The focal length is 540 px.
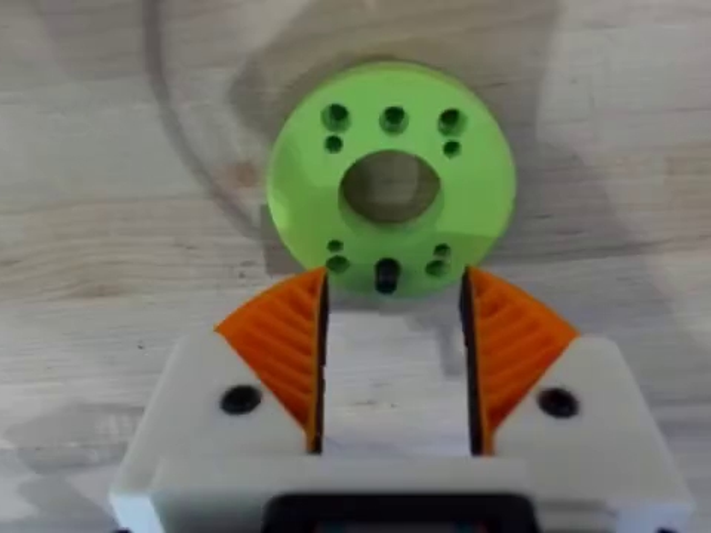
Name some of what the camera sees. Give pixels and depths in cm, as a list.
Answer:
- green disc (391, 176): 20.9 cm

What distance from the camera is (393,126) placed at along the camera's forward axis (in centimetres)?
18.5

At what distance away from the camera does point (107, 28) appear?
0.627ft

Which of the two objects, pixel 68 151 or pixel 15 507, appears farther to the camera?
pixel 15 507

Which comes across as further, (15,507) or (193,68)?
(15,507)

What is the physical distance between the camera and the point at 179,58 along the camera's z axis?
19.4cm

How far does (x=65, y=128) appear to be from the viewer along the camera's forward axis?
210mm

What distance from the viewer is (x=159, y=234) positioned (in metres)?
0.231

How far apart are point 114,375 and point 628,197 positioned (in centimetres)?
24.9

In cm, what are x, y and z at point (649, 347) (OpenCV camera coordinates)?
(13.6, 3.8, 24.5)

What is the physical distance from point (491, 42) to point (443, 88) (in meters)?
0.029

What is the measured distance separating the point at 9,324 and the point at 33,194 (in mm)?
73

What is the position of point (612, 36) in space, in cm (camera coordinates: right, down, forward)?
(8.8, -7.9, 18.0)

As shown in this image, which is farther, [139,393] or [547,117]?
[139,393]

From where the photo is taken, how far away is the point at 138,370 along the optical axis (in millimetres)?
271

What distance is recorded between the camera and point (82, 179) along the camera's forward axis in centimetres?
22.1

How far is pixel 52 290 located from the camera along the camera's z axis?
250mm

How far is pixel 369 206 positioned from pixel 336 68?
54mm
